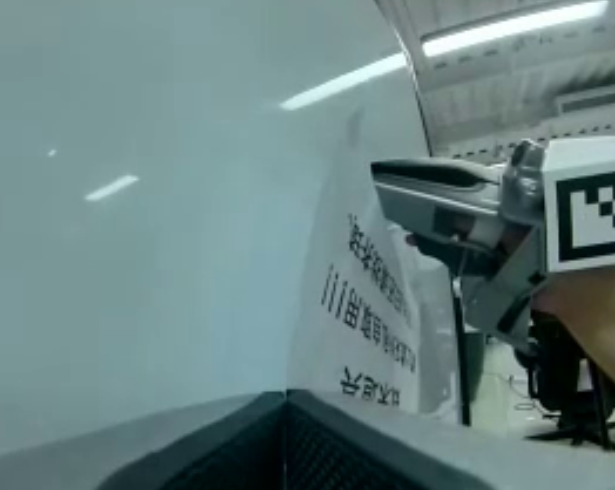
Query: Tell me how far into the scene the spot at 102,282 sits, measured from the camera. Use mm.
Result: approximately 103 mm
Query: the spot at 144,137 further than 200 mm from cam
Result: no
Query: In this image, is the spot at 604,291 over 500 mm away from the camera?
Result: no
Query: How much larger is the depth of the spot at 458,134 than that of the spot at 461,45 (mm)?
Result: approximately 2284 mm
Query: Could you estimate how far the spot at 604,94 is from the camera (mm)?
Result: approximately 3154 mm
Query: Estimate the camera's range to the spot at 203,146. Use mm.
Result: approximately 137 mm
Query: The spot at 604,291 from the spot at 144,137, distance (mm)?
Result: approximately 284 mm
